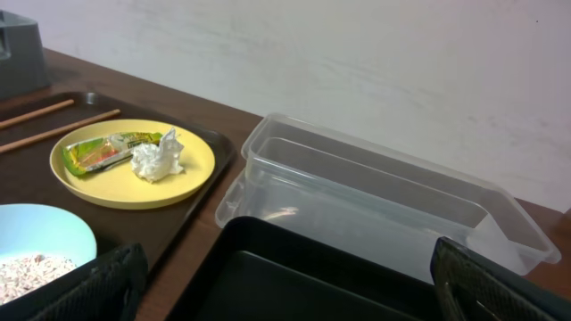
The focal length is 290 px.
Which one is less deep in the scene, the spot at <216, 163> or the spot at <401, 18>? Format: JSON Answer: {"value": "spot at <216, 163>"}
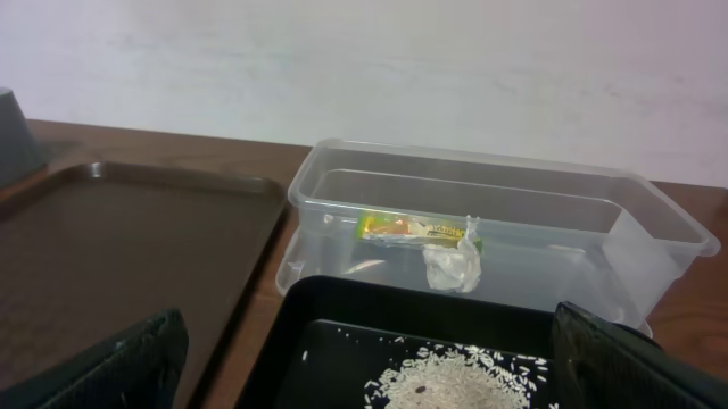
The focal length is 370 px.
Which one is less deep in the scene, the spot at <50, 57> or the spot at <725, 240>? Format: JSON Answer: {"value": "spot at <725, 240>"}
